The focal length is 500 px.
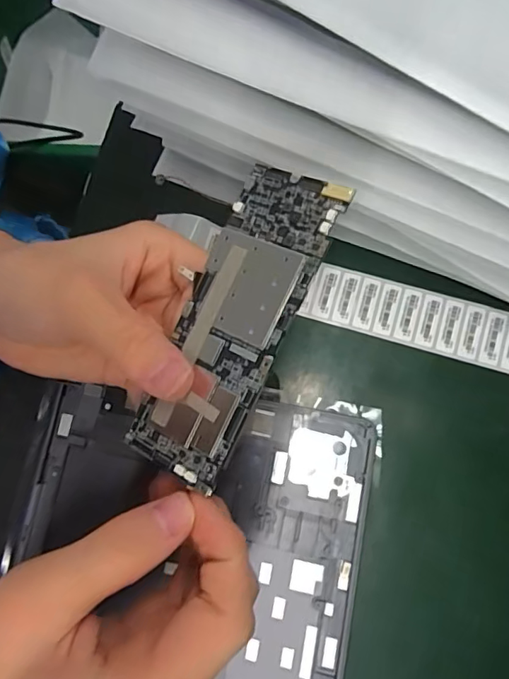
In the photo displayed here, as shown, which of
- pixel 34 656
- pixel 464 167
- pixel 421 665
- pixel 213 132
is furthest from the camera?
pixel 421 665

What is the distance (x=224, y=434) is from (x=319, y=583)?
114 mm

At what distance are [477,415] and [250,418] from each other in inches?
4.90

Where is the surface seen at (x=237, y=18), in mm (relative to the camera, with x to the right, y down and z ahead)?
(-7, -133, 204)

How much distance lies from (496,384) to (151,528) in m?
0.203

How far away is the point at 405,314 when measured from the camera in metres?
0.291

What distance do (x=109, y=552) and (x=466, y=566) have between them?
19.3cm

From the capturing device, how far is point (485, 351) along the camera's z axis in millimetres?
285

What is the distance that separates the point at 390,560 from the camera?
270 mm

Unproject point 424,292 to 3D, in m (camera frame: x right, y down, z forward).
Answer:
(0.098, -0.027, 0.292)

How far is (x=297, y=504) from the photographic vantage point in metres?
0.254

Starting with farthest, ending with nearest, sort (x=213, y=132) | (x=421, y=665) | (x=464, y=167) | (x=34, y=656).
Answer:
(x=421, y=665) > (x=213, y=132) > (x=464, y=167) > (x=34, y=656)

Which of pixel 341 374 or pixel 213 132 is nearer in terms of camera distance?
pixel 213 132

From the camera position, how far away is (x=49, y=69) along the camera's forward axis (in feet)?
2.325

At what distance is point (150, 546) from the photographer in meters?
0.176

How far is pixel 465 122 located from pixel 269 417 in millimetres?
159

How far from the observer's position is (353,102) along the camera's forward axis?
0.199m

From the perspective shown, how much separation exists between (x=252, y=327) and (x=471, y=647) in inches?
8.21

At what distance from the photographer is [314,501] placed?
0.253 metres

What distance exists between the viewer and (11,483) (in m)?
0.332

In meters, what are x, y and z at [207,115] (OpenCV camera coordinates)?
(-0.022, -0.102, 0.226)

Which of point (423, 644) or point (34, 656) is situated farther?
point (423, 644)

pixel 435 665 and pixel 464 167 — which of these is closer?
pixel 464 167
